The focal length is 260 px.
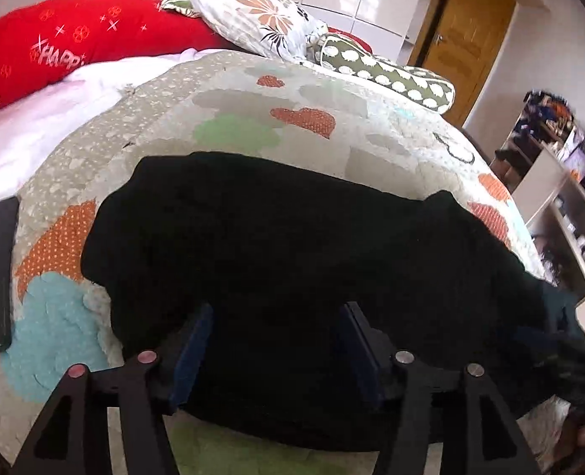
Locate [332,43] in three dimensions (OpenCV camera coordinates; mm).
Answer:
(109, -491, 516)

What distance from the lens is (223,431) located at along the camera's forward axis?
97 mm

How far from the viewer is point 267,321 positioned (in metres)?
0.126

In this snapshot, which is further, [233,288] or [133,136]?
[133,136]

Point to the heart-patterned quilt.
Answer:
(247, 107)

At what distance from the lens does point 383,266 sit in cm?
16.3

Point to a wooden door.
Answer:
(465, 40)

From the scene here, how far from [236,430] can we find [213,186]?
0.140 meters

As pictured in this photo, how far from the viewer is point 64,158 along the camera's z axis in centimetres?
18.1

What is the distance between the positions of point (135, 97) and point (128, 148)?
146 mm

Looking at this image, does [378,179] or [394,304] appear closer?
[394,304]

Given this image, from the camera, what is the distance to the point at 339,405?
10.7cm

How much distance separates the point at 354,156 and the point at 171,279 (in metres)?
0.244

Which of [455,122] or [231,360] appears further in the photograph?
[455,122]

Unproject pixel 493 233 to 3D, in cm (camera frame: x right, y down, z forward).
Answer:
(26.9, -0.6, 26.9)

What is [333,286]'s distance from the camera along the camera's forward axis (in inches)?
5.71

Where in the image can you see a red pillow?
(59, 53)

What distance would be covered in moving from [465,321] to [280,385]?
14.2 centimetres

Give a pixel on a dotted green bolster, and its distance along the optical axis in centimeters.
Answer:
[386, 74], 55.0 centimeters

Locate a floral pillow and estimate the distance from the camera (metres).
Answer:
(256,19), 0.455 metres

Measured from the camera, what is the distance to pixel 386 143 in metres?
0.338

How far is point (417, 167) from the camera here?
0.314 metres
